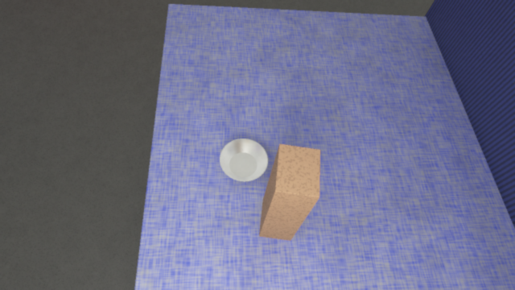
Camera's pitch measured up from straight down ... 31°
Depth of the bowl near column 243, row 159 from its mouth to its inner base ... 2.5cm
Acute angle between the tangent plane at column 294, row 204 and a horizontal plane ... 90°
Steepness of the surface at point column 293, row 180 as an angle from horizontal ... 0°
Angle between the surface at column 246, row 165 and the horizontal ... 0°
